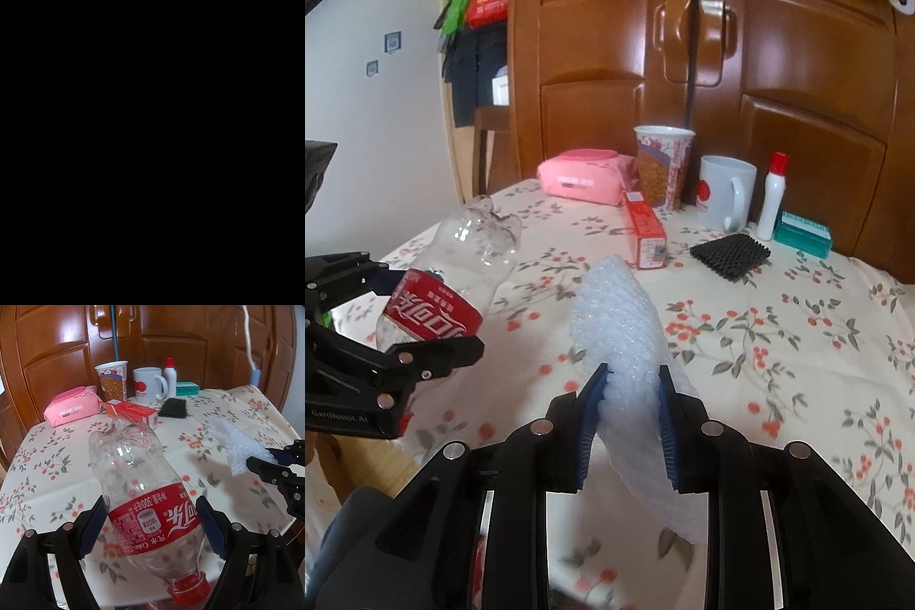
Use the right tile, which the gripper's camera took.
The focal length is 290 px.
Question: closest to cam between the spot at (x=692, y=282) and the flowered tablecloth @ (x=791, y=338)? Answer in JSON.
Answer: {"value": "flowered tablecloth @ (x=791, y=338)"}

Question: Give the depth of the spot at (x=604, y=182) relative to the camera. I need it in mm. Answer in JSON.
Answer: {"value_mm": 419}

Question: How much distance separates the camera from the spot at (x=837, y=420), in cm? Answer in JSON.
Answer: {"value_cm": 16.0}

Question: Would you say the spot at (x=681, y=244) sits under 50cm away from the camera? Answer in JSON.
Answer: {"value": true}

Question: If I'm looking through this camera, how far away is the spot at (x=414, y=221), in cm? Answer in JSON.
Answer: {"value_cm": 162.3}

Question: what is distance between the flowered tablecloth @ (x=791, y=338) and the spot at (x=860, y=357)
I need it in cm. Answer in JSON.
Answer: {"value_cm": 8.4}

